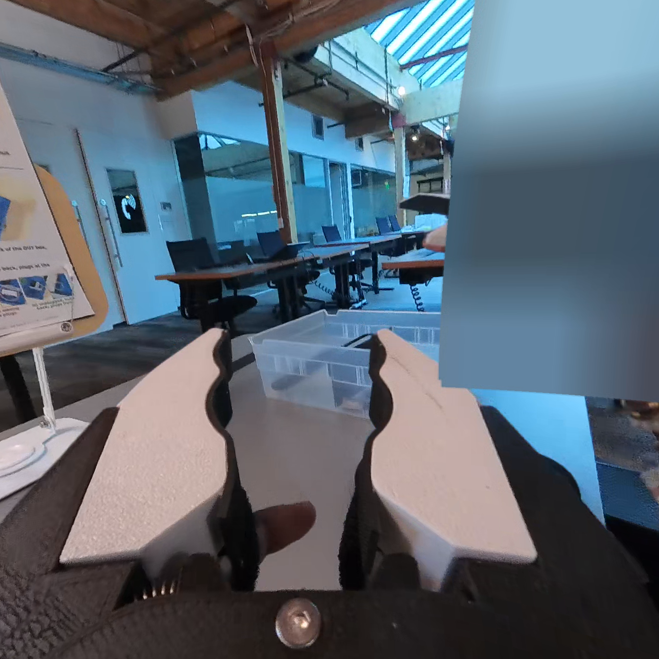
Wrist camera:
What's the as-the-crow-flies distance from the grey table seen at <290, 447> to the point at <201, 595> in metres? 0.41 m.
Distance of the point at <201, 595> from the lens in metres? 0.05 m.
Which has more distance from the camera: the grey table seen at <290, 447> or the point at <425, 271>? The point at <425, 271>.
Give me the depth of the point at <218, 52>. Report lengths in metres. 4.88 m.
In this picture, how far from the camera is the point at <171, 0> in metres? 4.32 m.
How far is the point at <54, 77> from me, looking through this camera in metres? 4.29 m.
What's the camera's distance to the point at <488, 512> in metres? 0.07 m.
